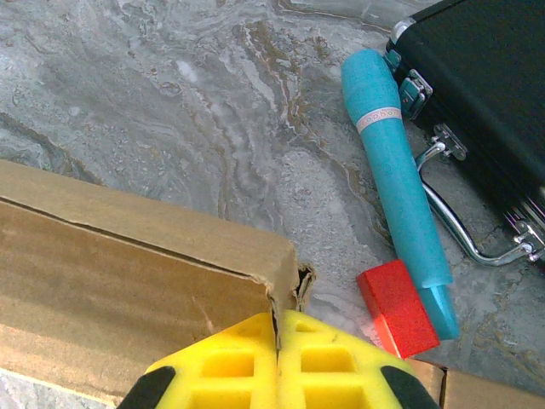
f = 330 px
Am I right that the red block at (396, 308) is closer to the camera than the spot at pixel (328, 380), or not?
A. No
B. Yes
A. No
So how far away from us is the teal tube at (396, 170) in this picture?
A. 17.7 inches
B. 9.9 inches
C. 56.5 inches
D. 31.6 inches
B. 9.9 inches
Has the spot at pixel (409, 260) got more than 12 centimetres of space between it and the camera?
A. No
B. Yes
B. Yes
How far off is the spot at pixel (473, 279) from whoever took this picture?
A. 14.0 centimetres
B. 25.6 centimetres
B. 25.6 centimetres
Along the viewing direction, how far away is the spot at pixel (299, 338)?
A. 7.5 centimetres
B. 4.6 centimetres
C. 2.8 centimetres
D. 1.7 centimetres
A. 7.5 centimetres
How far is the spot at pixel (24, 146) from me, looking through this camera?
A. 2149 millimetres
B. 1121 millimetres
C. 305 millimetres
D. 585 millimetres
C. 305 millimetres
